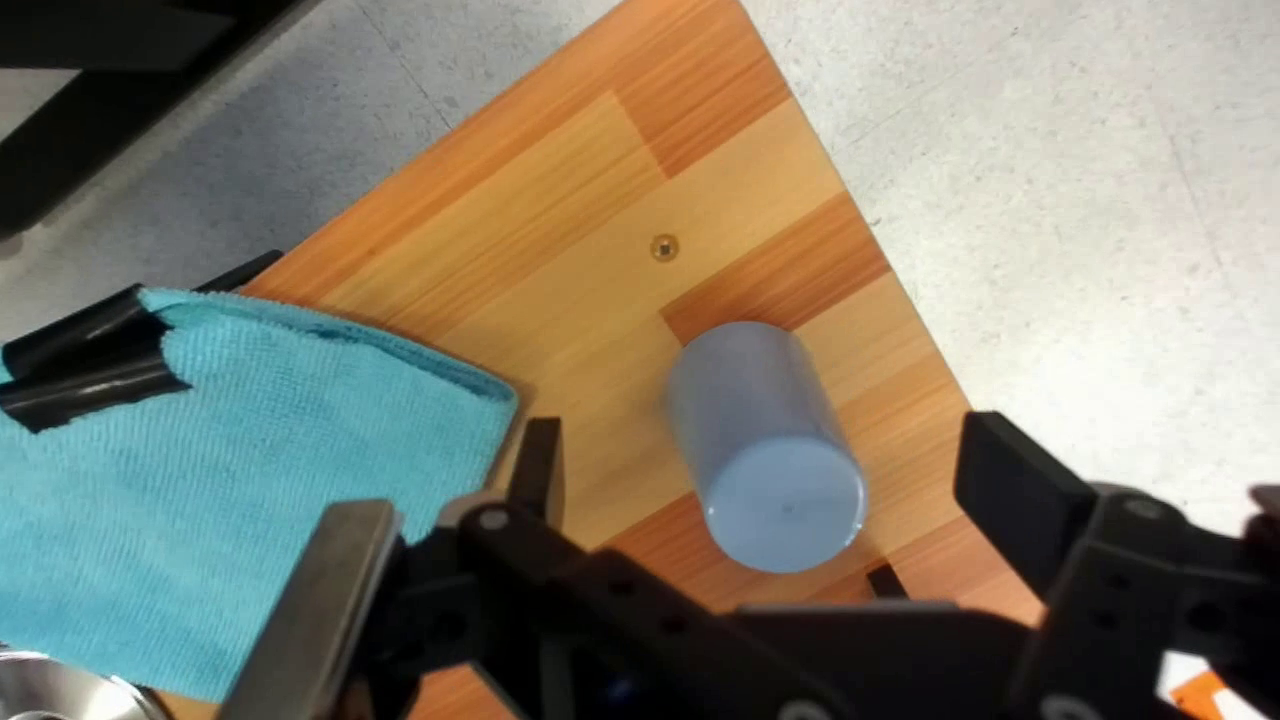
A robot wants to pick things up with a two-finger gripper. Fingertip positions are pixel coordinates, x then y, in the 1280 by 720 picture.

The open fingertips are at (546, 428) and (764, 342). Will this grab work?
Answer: No

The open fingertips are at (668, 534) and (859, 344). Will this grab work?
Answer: Yes

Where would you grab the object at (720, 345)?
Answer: [[653, 473], [873, 397]]

